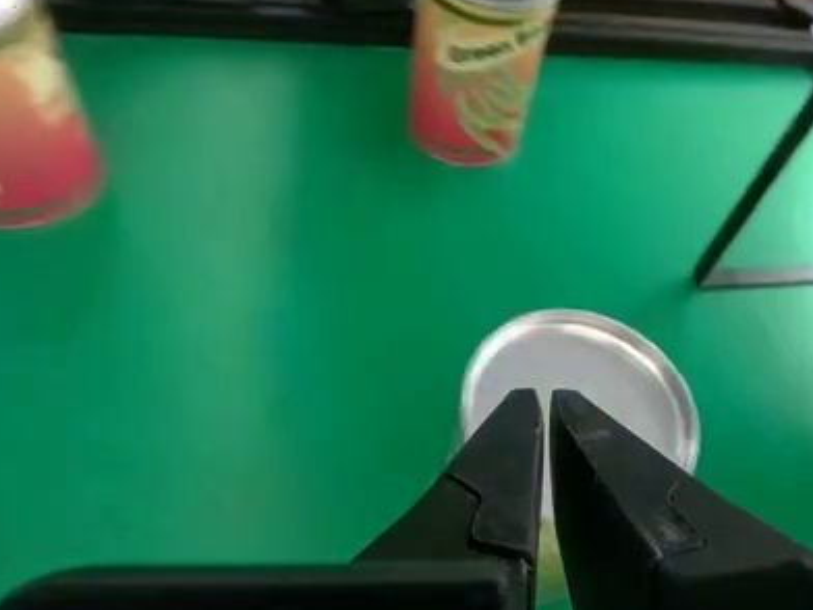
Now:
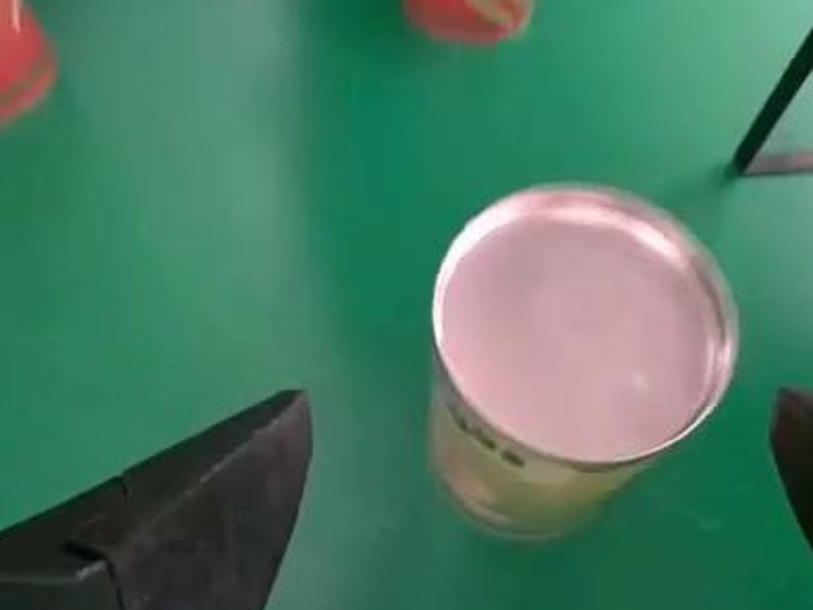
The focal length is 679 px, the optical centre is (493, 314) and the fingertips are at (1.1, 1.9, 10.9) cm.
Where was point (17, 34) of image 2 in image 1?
[81, 153]
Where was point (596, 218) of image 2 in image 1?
[593, 333]
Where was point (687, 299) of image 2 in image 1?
[660, 402]
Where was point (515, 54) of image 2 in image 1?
[505, 176]
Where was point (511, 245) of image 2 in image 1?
[525, 350]
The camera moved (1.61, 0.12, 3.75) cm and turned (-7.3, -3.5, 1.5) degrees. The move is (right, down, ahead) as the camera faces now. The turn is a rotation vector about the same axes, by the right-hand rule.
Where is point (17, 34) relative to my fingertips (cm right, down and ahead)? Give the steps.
Same point in image 1: (81, 153)
Lens distortion: small
Corrected for the turn = (81, 153) rotated by (7.3, 3.5, -1.5) degrees = (117, 76)
Parallax in x = 117 - 17 = 100 px
Pixels from centre = 117 - 493 = -376 px
Depth = (focal length · move right - pixels from centre · move ahead) / parallax = (679 · 1.61 - (-376) · 3.75) / 100 = (1093.19 - (-1410)) / 100 = 2503.19 / 100 = 25.0 cm
Right of the camera ≈ -17.8 cm
Down from the camera ≈ -10.5 cm
From the fingertips = (right, down, depth) - fingertips = (-17.8, -10.5, 25.0) - (1.1, 1.9, 10.9) = (-18.9, -12.4, 14.1) cm
Between the fingers? no
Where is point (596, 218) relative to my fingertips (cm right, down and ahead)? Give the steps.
Same point in image 1: (593, 333)
Lens distortion: small
Corrected for the turn = (593, 333) rotated by (7.3, 3.5, -1.5) degrees = (636, 243)
Parallax in x = 636 - 596 = 40 px
Pixels from centre = 636 - 493 = 143 px
Depth = (focal length · move right - pixels from centre · move ahead) / parallax = (679 · 1.61 - 143 · 3.75) / 40 = (1093.19 - 536.25) / 40 = 556.94 / 40 = 13.9 cm
Right of the camera = (x - centre x) · depth / focal length = (596 - 493) · 13.9 / 679 = 2.1 cm
Down from the camera = (y - centre y) · depth / focal length = (218 - 314) · 13.9 / 679 = -2.0 cm
From the fingertips = (right, down, depth) - fingertips = (2.1, -2.0, 13.9) - (1.1, 1.9, 10.9) = (1.0, -3.9, 3.0) cm
Between the fingers? no
